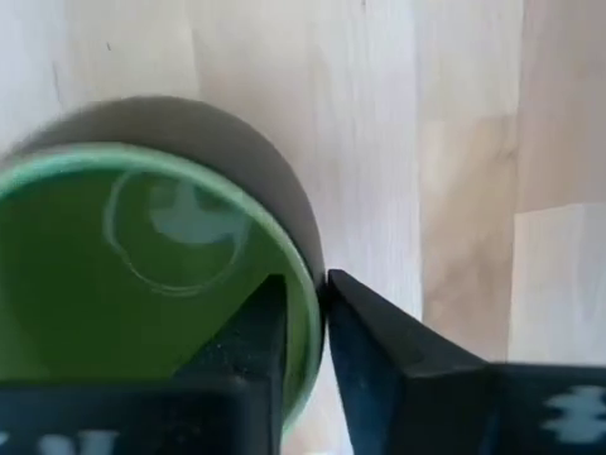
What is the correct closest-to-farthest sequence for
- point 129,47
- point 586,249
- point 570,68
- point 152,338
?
point 152,338
point 129,47
point 570,68
point 586,249

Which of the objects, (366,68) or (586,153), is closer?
(366,68)

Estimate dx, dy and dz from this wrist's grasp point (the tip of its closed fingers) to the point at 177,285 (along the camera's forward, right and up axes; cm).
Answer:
(5.5, -5.1, -0.5)

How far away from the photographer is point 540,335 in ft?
0.755

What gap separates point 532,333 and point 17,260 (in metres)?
0.239

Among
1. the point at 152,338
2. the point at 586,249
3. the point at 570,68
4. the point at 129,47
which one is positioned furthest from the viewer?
the point at 586,249

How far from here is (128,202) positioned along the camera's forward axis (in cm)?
15.1

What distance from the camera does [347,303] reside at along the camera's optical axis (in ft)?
0.290

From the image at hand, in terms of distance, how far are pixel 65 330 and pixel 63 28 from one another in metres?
0.120

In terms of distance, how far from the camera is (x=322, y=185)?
190mm

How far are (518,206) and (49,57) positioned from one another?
22.0cm

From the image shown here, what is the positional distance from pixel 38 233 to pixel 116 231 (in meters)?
0.038

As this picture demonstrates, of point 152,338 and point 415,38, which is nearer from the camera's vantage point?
point 152,338

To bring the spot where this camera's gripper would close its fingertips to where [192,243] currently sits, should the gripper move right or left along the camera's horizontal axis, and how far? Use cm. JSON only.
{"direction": "left", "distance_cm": 4.5}

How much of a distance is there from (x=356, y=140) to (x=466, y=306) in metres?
0.104

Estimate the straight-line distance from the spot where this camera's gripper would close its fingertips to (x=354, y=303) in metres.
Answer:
0.024

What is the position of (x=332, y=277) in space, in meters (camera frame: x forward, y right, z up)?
(0.106, 0.007, -0.013)

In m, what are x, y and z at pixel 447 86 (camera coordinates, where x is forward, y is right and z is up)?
(0.187, 0.063, 0.062)

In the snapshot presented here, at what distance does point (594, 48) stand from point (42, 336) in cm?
24.4

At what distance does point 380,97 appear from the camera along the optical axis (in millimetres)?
184

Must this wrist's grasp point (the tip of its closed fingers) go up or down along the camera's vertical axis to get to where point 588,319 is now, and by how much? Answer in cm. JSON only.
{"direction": "down", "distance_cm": 3.0}

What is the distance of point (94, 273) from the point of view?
0.139 meters

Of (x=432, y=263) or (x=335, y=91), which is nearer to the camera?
(x=335, y=91)

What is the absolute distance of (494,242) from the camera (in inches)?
8.30

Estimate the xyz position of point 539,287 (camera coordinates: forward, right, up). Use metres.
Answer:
(0.222, 0.120, -0.031)

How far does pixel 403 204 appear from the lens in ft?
0.650

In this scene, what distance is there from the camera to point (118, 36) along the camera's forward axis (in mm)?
159
